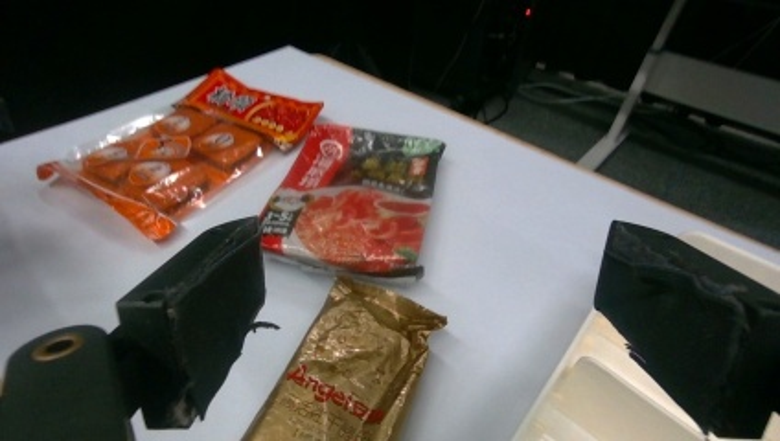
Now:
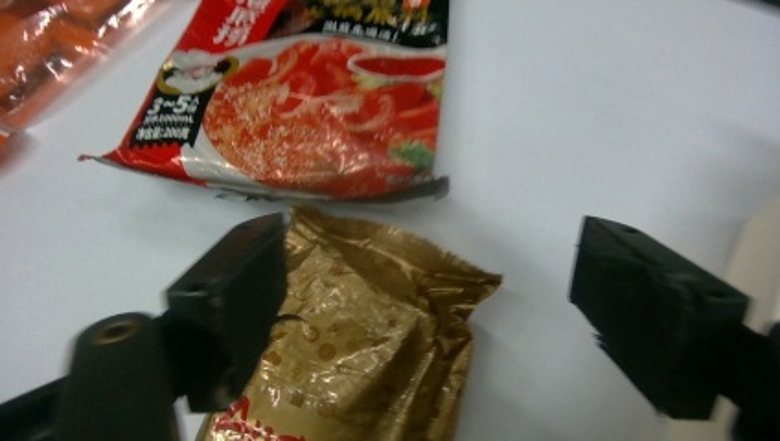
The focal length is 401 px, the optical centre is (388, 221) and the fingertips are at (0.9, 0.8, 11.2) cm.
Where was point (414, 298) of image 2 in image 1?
[399, 330]
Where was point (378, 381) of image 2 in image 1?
[375, 367]
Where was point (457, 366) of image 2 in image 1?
[418, 363]
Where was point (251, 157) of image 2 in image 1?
[318, 246]
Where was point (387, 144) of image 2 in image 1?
[392, 246]
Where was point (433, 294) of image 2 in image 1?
[409, 329]
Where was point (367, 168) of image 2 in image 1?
[380, 258]
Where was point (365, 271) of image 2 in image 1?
[373, 312]
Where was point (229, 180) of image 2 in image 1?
[305, 258]
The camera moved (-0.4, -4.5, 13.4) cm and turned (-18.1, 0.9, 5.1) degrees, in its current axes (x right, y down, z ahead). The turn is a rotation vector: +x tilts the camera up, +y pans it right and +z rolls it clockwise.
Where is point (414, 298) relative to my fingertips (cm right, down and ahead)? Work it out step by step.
In image 1: (399, 330)
Lens distortion: small
Without the rotation = (399, 330) rotated by (18.1, -0.9, -5.1) degrees = (396, 200)
Disparity in y = 200 - 298 = -98 px
Pixels from centre = 200 - 221 = -21 px
Depth = (focal length × move down - pixels from centre × move ahead) / disparity = (401 × (-4.5) - (-21) × 13.4) / (-98) = (-1804.5 - (-281.4)) / (-98) = -1523.1 / (-98) = 15.5 cm
Right of the camera = (x - centre x) × depth / focal length = (414 - 388) × 15.5 / 401 = 1.0 cm
Down from the camera = (y - centre y) × depth / focal length = (298 - 221) × 15.5 / 401 = 3.0 cm
Offset = (right, down, depth) - fingertips = (1.0, 3.0, 15.5) - (0.9, 0.8, 11.2) = (0.1, 2.2, 4.3) cm
If I closed now, would that point be between the fingertips? no
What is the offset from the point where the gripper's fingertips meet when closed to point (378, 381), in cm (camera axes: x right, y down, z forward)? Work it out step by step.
In image 1: (375, 367)
Lens distortion: small
Without the rotation = (375, 367) rotated by (18.1, -0.9, -5.1) degrees = (376, 235)
Disparity in y = 235 - 381 = -146 px
Pixels from centre = 235 - 221 = 14 px
Depth = (focal length × move down - pixels from centre × move ahead) / disparity = (401 × (-4.5) - 14 × 13.4) / (-146) = (-1804.5 - 187.6) / (-146) = -1992.1 / (-146) = 13.6 cm
Right of the camera = (x - centre x) × depth / focal length = (378 - 388) × 13.6 / 401 = -0.3 cm
Down from the camera = (y - centre y) × depth / focal length = (381 - 221) × 13.6 / 401 = 5.4 cm
Offset = (right, down, depth) - fingertips = (-0.3, 5.4, 13.6) - (0.9, 0.8, 11.2) = (-1.2, 4.6, 2.4) cm
If I closed now, would that point be between the fingertips? no
